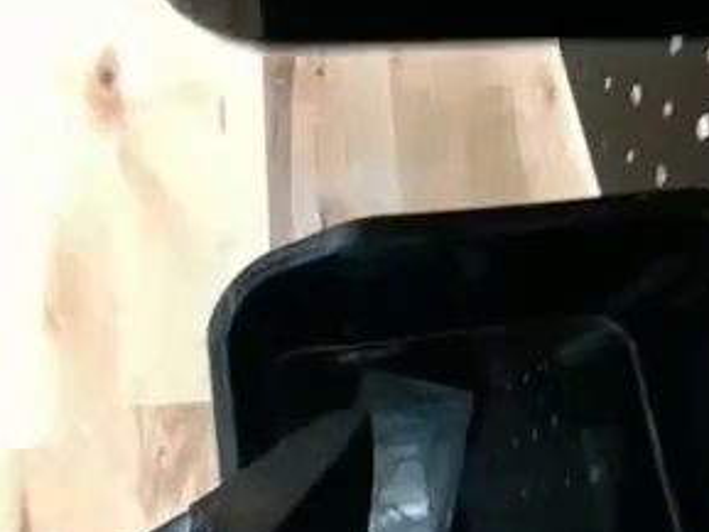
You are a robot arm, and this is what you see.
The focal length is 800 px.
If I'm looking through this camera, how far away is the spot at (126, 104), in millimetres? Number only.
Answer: 276
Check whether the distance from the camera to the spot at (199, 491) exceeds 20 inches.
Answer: Nope
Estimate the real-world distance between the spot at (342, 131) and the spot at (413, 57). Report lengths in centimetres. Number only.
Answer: 4.1
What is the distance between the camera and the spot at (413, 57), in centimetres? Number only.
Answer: 28.9
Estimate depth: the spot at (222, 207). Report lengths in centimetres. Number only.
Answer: 26.4
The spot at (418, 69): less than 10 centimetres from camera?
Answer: Nope
